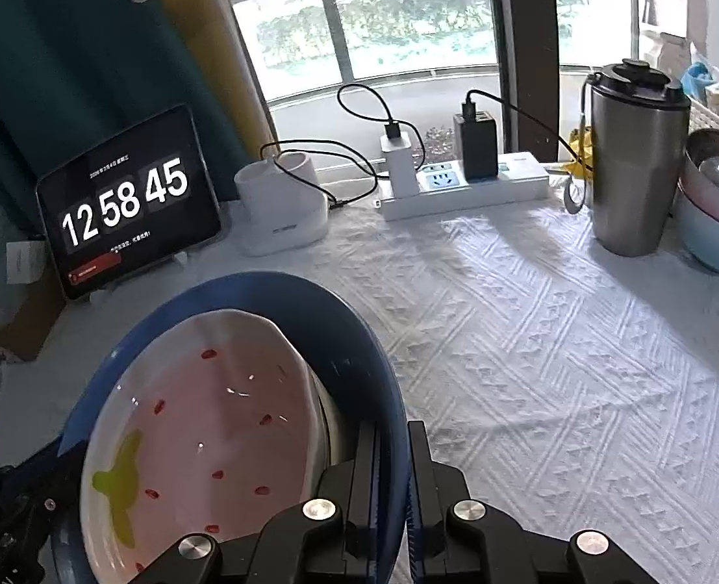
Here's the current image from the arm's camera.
Estimate how far from the lens point 186,277 is. Roughly is fine. -> approx. 43 cm
Okay, point 440,189 versus point 694,196: which one's closer to the camera? -> point 694,196
Tell me the distance from the viewpoint to point 64,255. Roughly is fine. -> approx. 42 cm
Say whether point 137,117 sits closer to the lens than point 620,308 does. Return a boolean. -> false
Tell me the distance from the camera to point 147,562. Roughly is fine. -> approx. 12 cm
